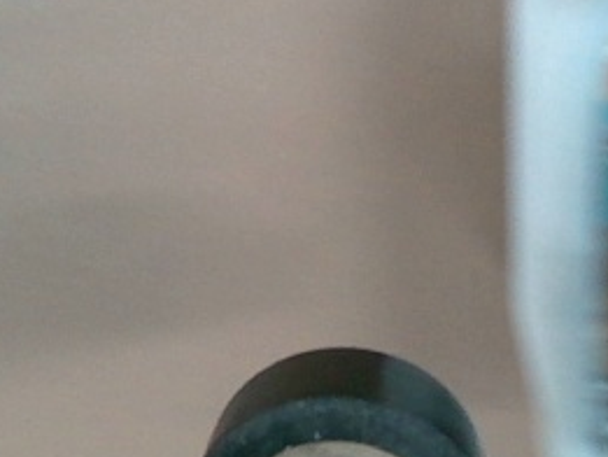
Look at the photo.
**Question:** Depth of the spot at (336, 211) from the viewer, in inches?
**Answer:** 12.5 inches.

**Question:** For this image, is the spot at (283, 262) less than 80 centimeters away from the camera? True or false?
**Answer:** True.

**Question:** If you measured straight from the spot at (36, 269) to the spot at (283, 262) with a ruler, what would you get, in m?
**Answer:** 0.089 meters.

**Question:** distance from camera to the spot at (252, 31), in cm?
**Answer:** 29.5 centimeters.

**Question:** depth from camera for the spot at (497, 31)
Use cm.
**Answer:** 28.7 centimeters.

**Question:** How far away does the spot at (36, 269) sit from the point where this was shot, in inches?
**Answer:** 13.3 inches.

